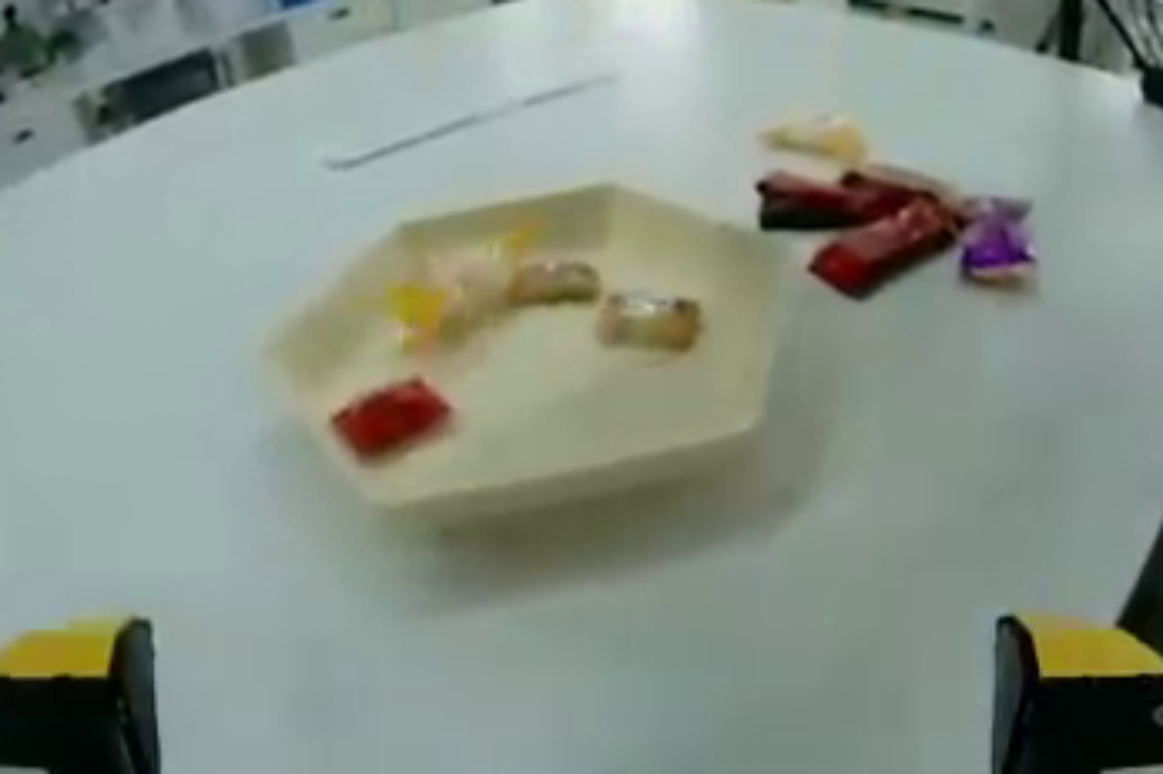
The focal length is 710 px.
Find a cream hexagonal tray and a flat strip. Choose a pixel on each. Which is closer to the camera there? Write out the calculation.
Cream hexagonal tray: at (541, 447), depth ≈ 25.3 cm
Flat strip: at (467, 118), depth ≈ 62.2 cm
Comparison: 25.3 < 62.2
Closer: cream hexagonal tray
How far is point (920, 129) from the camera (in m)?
0.49
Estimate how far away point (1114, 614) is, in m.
0.16
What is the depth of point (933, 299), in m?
0.30
